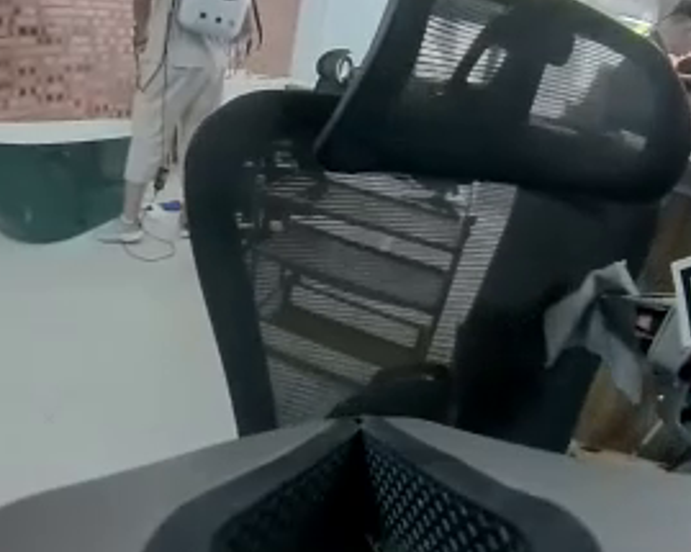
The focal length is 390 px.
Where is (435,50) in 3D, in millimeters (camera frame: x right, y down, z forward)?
(60, -150, 226)

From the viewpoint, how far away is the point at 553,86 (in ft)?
0.821

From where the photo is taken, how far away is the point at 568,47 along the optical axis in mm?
237

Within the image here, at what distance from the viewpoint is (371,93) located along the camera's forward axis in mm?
237

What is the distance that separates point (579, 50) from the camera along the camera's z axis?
0.238 meters

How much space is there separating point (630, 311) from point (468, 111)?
27.0cm

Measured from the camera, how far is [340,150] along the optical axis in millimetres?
256

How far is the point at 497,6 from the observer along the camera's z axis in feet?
0.711

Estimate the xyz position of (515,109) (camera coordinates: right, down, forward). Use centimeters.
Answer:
(12.7, -12.3, 25.6)

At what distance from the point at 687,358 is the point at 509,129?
231 millimetres

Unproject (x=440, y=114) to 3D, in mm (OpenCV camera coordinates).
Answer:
(67, -113, 250)

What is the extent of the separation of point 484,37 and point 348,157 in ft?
0.427

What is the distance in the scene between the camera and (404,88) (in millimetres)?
238

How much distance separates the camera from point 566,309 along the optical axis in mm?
383

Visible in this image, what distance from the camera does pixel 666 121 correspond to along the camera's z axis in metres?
0.257
